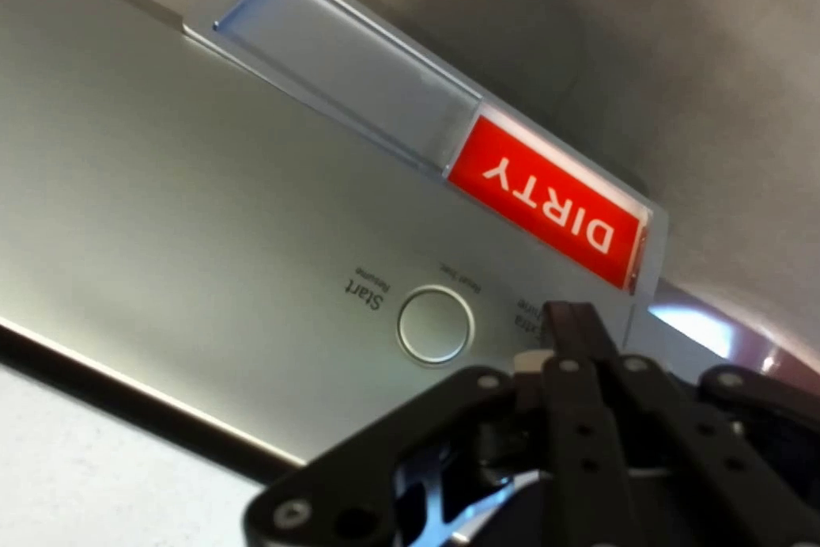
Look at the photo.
Operator: Work out whether the round Start button or the label is the more distant one.
Robot: the label
Operator: Ignore everything else; how wide is the round Start button? A rough figure will do.
Robot: about 23 mm
